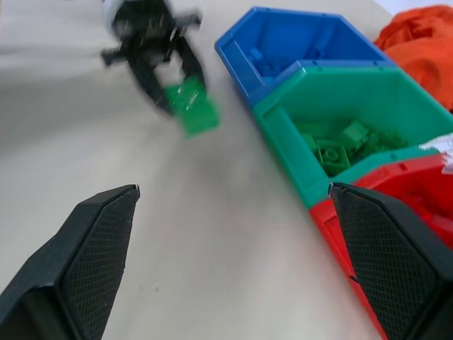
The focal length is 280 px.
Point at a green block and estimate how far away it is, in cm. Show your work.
Position in the image: (195, 112)
Endpoints: (181, 83), (204, 131)
Span in the image = √((204 − 181)² + (131 − 83)²) = 53 px
Real span ≈ 4.7 cm
Distance from the camera = focal length × real span / span in the image = 280 × 4.7 / 53 = 24.8 cm
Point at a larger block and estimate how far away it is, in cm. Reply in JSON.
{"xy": [272, 42], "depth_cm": 35.9}
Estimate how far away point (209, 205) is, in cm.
24.8
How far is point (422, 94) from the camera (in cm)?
30.3
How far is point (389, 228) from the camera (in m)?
0.069
